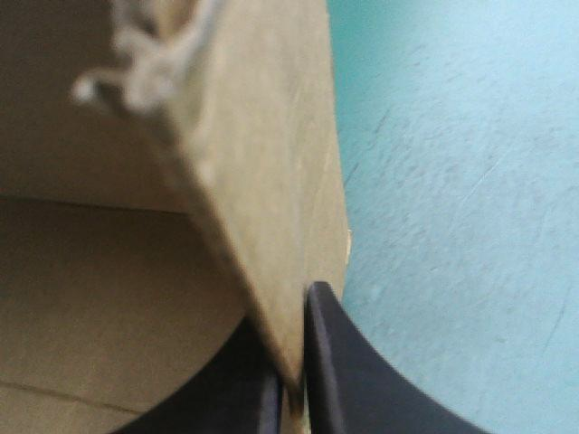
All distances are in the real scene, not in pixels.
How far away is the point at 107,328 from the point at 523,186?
0.840 feet

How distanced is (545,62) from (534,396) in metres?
0.249

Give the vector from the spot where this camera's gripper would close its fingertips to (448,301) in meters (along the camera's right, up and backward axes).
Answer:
(0.088, -0.027, -0.130)

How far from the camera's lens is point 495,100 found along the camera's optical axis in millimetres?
331

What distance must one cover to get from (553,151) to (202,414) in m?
0.308

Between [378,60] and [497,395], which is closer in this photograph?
[497,395]

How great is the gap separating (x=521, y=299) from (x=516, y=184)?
0.078 meters

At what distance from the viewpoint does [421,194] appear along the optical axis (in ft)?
0.965

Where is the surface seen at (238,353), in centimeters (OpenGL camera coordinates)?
(-0.9, -2.9, -8.3)

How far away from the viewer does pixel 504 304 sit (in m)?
0.248

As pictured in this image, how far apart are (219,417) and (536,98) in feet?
1.120

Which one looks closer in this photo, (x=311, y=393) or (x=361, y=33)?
(x=311, y=393)

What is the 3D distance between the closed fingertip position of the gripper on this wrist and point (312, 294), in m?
0.017

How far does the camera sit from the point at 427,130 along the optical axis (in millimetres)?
324

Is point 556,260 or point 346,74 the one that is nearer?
point 556,260

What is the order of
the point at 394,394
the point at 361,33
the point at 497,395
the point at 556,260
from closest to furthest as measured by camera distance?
the point at 394,394
the point at 497,395
the point at 556,260
the point at 361,33

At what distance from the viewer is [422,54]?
1.210 feet

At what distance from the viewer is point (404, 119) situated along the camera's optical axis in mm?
332

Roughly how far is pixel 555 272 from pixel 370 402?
0.766 feet

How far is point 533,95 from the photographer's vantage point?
1.082ft

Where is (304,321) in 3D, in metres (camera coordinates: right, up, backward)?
(0.004, -0.028, -0.101)

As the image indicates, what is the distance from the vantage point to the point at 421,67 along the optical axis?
1.183 feet

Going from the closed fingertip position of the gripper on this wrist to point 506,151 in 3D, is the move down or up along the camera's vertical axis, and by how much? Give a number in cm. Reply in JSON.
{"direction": "up", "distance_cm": 6.2}

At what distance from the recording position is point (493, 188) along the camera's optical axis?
29.0 cm

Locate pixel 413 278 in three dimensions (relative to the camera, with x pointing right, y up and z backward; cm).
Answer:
(7.3, -4.9, -26.3)

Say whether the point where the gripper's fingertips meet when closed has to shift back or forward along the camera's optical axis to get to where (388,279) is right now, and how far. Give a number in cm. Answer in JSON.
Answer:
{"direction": "forward", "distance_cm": 14.2}

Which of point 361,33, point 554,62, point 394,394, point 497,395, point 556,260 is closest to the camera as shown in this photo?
point 394,394
